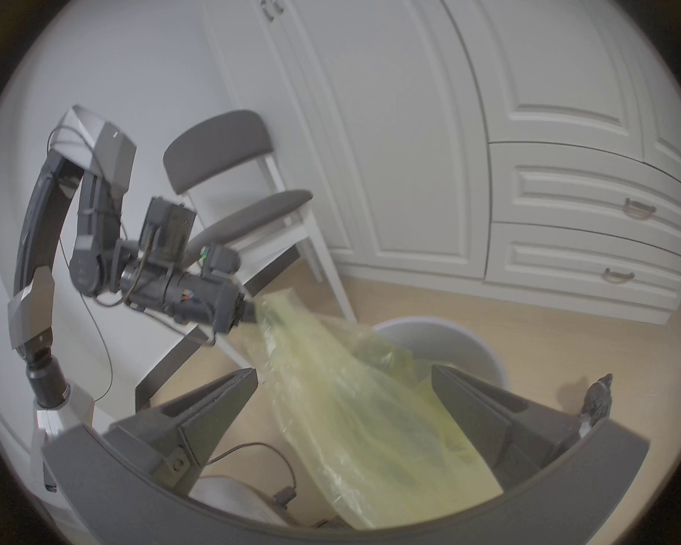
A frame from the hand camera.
How much distance separates the camera from pixel column 441, row 209?
Its depth is about 0.437 metres.

How much distance separates the camera from pixel column 382, row 161?
Its depth is about 0.445 metres.

How much distance separates the camera from pixel column 265, row 147?
Its depth is about 0.568 metres.

How much distance separates the camera from pixel column 235, row 170?
Its depth is about 0.792 metres.

How much distance separates the camera from pixel column 181, row 379?
Its depth is about 0.613 metres.

How much distance separates the camera from pixel column 435, row 298?
Its depth is about 0.589 metres.

What distance separates pixel column 389, row 272 from the camera?
Roughly 0.690 metres from the viewpoint.

